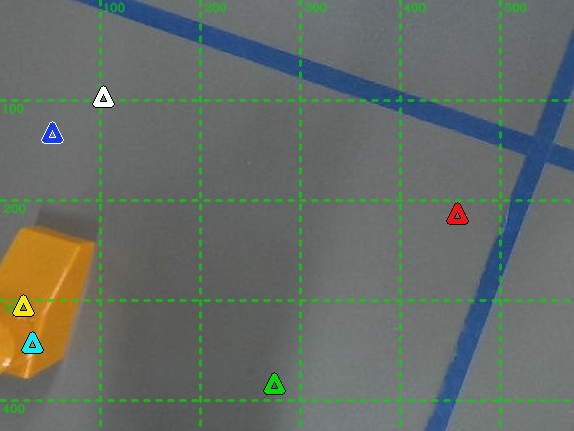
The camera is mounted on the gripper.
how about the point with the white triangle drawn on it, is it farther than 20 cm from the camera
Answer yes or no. yes
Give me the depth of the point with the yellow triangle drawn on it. 27.9 cm
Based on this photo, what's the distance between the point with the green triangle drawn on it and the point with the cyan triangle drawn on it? 11.6 cm
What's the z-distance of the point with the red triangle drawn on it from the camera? 29.7 cm
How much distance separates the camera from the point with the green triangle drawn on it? 30.7 cm
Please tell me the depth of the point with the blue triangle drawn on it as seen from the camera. 30.9 cm
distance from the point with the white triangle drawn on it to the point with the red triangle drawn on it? 18.7 cm
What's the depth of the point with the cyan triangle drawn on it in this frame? 27.7 cm
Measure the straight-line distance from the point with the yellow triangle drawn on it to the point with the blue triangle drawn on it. 8.9 cm
